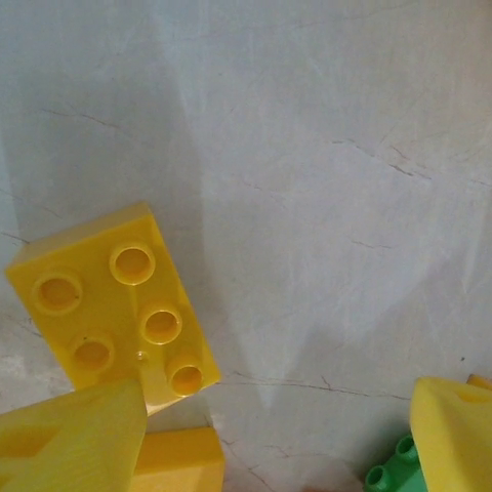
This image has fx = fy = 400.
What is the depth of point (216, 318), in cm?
12.1
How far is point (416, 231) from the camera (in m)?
0.140
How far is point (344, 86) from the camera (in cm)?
11.7
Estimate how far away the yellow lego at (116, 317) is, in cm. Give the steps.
Physical size: about 3.1 cm
Opposite edges: (50, 345), (183, 289)
Size in the image = sqrt((183 - 50)^2 + (345 - 289)^2) = 144 px
Depth = focal length * physical size / size in the image = 400 * 3.1 / 144 = 8.6 cm
